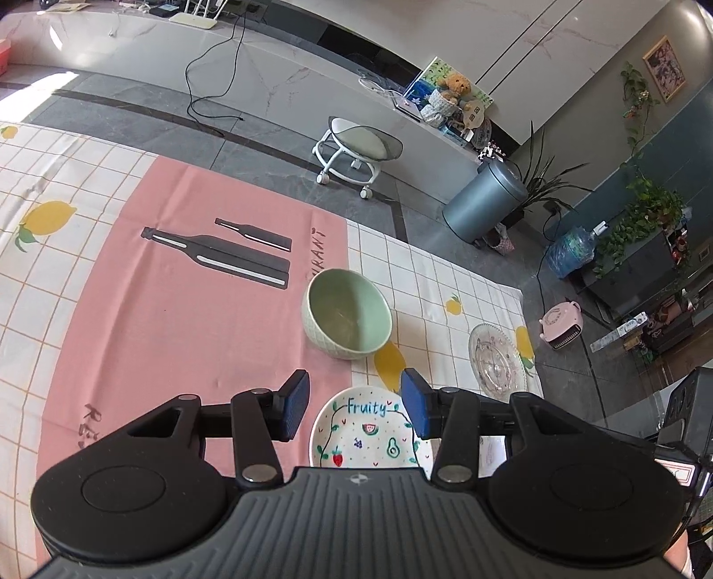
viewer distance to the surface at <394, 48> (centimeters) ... 116.3
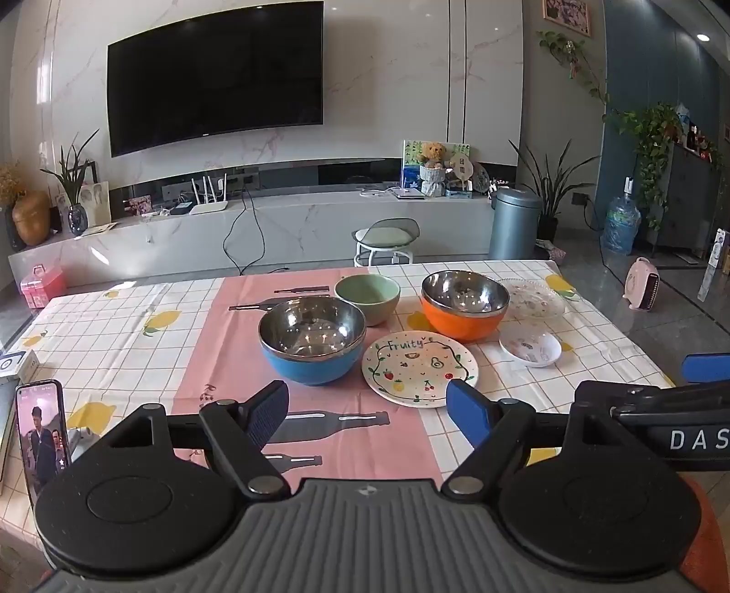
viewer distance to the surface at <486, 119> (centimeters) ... 162.5
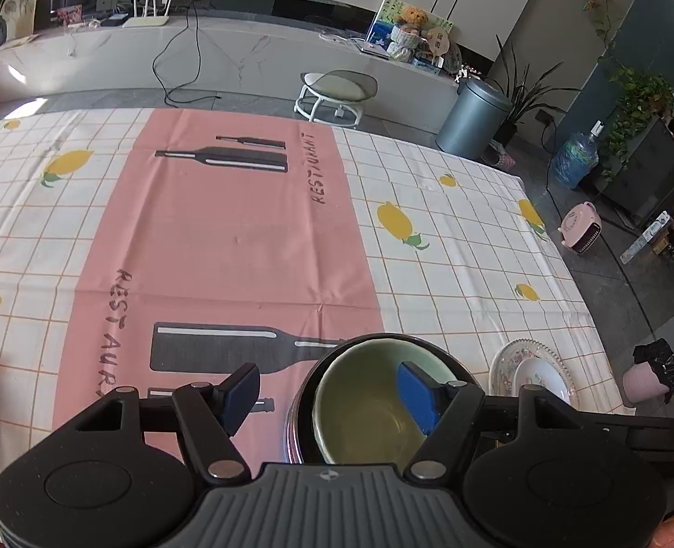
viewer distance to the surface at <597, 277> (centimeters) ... 139.0
